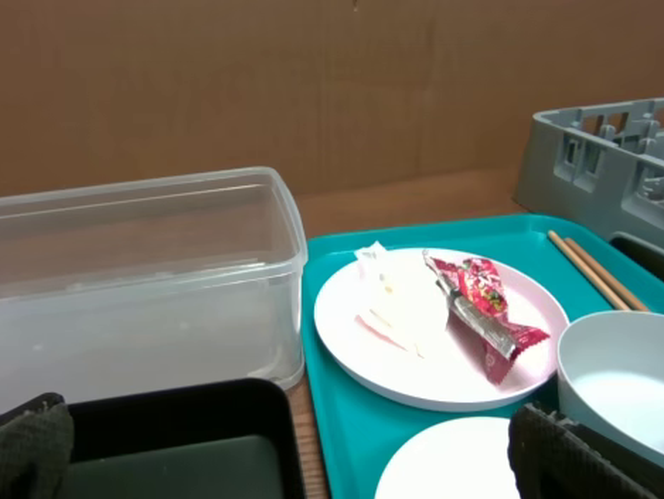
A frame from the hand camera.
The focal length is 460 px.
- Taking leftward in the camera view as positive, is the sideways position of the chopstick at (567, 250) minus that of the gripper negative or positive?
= negative
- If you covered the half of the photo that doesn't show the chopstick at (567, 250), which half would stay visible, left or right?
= right
